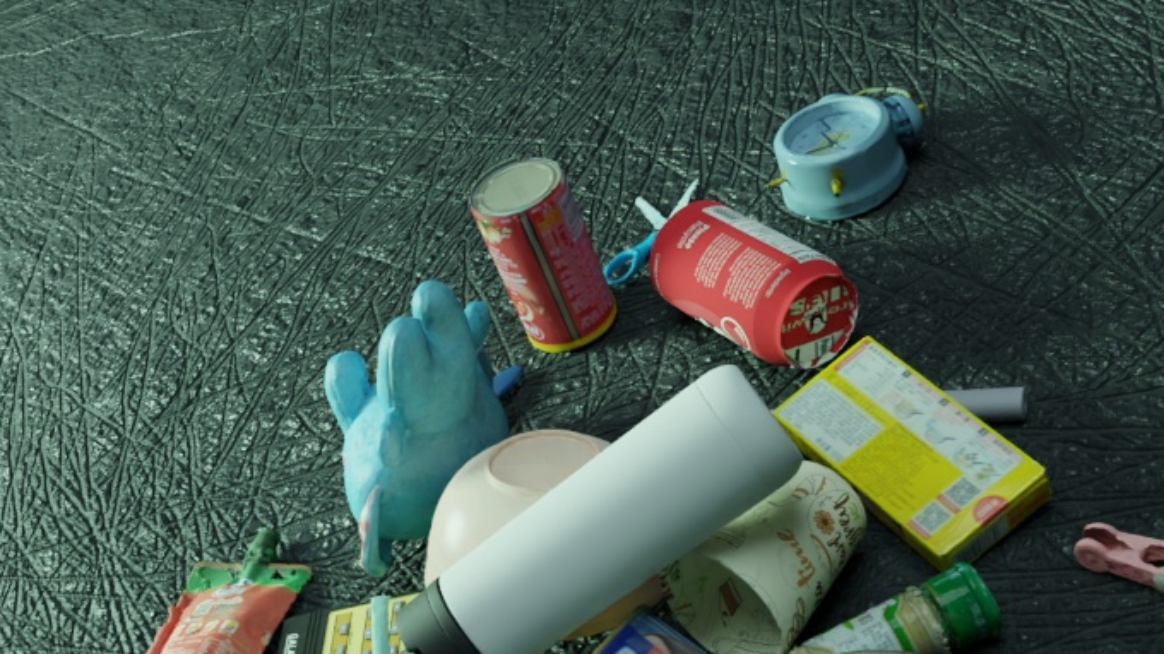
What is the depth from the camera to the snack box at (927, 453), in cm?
88.5
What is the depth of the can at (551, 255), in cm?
107.6
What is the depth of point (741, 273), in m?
0.98
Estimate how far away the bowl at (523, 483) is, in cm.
90.1
